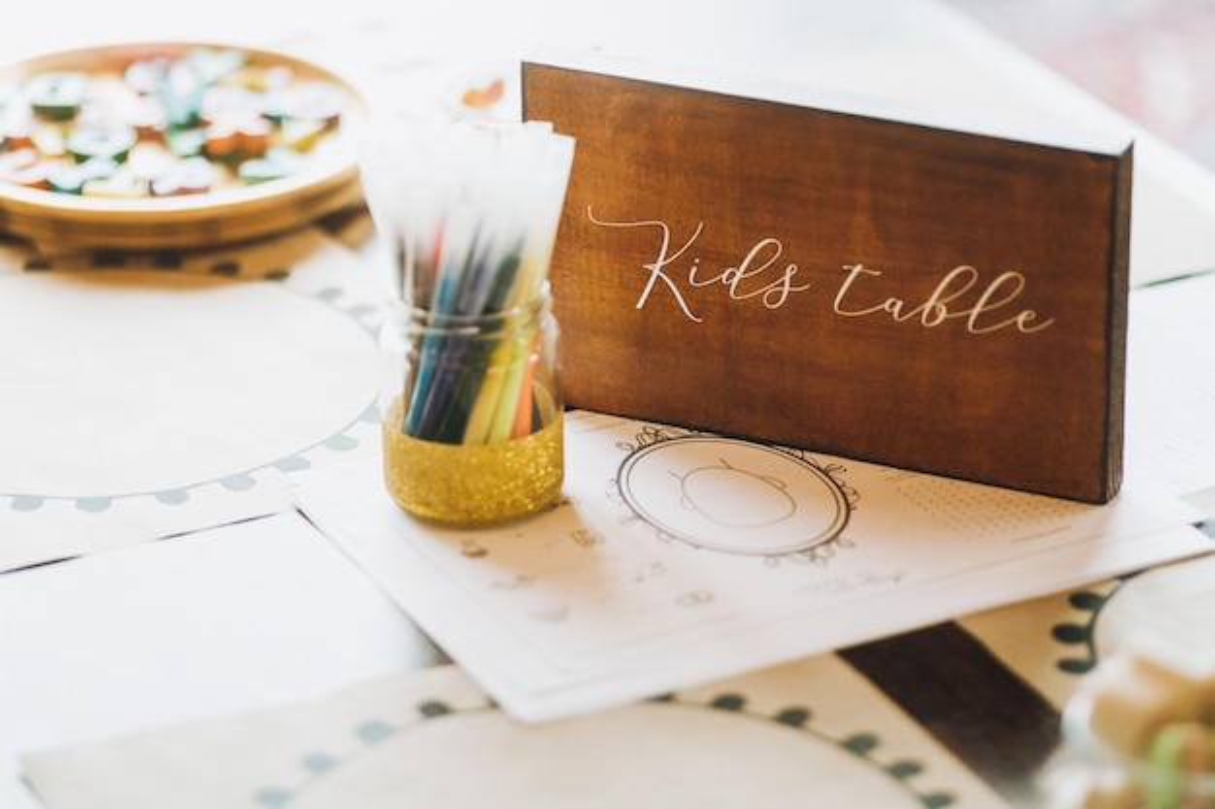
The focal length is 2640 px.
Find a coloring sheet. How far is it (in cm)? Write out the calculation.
Pixel: (715, 559)
Endpoints: (373, 575), (1196, 536)
Span in the image = sqrt((1196 - 373)^2 + (575 - 536)^2) = 824 px
True span ≈ 31.8 cm
Distance = focal length * true span / span in the image = 2640 * 31.8 / 824 = 101.9 cm
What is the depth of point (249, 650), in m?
0.977
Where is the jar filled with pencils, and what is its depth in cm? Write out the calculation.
Pixel: (470, 319)
Endpoints: (466, 125), (474, 524)
Span in the image = sqrt((474 - 466)^2 + (524 - 125)^2) = 399 px
True span ≈ 15.2 cm
Distance = focal length * true span / span in the image = 2640 * 15.2 / 399 = 100.6 cm
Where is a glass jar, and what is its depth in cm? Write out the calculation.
Pixel: (472, 412)
Endpoints: (472, 315), (472, 526)
Span in the image = 526 - 315 = 211 px
True span ≈ 8.2 cm
Distance = focal length * true span / span in the image = 2640 * 8.2 / 211 = 102.6 cm
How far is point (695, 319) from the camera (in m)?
1.100
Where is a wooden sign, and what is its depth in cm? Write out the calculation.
Pixel: (843, 274)
Endpoints: (569, 193), (1122, 355)
Span in the image = sqrt((1122 - 569)^2 + (355 - 193)^2) = 576 px
True span ≈ 23.3 cm
Distance = focal length * true span / span in the image = 2640 * 23.3 / 576 = 106.8 cm
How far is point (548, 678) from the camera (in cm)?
94.9
